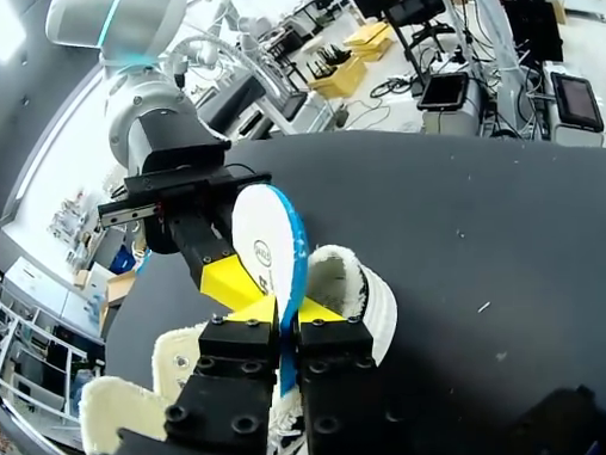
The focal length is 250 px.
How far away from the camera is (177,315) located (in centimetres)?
32.6

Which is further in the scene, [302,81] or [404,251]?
[302,81]

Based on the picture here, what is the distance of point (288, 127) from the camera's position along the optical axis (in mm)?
1488

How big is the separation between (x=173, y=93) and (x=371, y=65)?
2503mm

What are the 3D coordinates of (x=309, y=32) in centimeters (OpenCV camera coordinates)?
(21.0, -411.9, 421.3)

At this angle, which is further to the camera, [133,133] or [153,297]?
[153,297]

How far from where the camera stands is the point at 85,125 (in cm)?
302.4

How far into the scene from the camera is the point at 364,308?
0.446ft

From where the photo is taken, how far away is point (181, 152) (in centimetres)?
15.4

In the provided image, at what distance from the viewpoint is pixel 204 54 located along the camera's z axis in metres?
1.029

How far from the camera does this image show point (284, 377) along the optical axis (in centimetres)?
10.2

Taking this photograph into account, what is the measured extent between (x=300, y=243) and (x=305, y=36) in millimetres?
5769

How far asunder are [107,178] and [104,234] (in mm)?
1071

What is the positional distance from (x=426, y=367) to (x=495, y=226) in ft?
0.338

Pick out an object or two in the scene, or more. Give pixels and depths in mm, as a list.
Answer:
- insole [263,237]: 117 mm

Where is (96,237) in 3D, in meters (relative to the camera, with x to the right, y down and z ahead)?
(-3.710, 0.268, 3.431)

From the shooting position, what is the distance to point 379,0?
1.010 m

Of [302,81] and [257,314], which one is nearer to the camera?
[257,314]
